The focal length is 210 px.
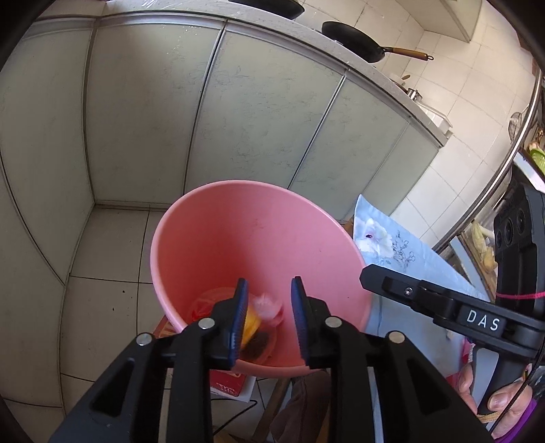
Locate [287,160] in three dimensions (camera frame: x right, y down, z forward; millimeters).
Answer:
(62, -254, 727)

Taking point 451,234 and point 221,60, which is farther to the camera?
point 451,234

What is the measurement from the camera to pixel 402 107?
2.017ft

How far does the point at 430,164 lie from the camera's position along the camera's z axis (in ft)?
2.938

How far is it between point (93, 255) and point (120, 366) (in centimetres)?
73.2

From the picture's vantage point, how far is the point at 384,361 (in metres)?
0.061

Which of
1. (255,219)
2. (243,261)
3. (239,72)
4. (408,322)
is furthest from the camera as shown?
(239,72)

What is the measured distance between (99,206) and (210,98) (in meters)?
0.596

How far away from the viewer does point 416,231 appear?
1007 mm

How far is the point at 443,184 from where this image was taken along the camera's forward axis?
0.833 metres

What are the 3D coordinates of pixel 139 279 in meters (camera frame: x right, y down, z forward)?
(-0.417, 0.151, 0.562)

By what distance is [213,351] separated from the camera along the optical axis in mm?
68

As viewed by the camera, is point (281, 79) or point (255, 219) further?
point (281, 79)

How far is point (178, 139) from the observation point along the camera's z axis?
1.833 ft

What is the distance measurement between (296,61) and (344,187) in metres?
0.589

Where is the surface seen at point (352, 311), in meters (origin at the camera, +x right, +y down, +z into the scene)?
(0.084, 0.083, 0.195)

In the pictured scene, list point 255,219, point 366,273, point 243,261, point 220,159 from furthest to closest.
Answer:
point 220,159
point 243,261
point 255,219
point 366,273

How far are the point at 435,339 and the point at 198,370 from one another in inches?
12.53

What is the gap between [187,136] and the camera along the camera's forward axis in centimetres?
55.9

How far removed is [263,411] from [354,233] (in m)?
0.541

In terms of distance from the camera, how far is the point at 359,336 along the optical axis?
0.069 meters

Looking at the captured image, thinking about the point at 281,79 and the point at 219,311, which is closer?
the point at 219,311
